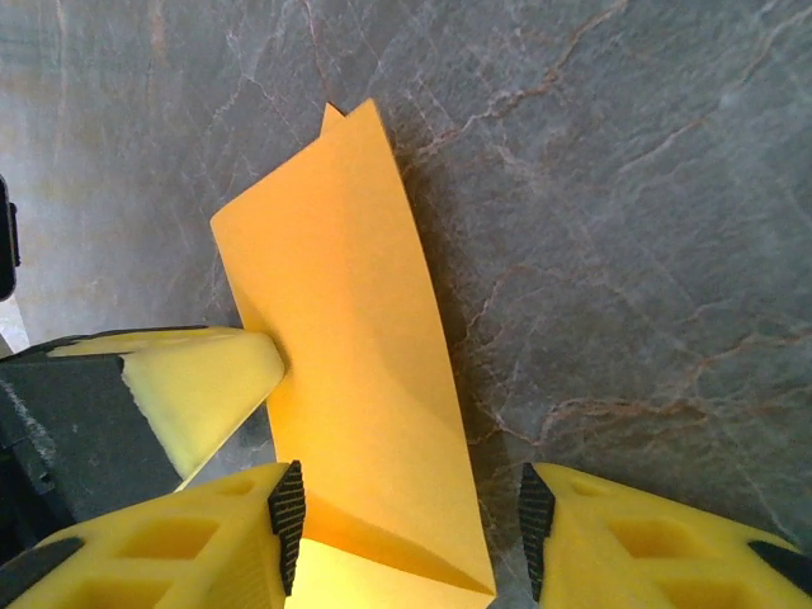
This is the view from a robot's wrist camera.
The paper at (x=320, y=244) lies roughly 2.4 inches from the fingertips.
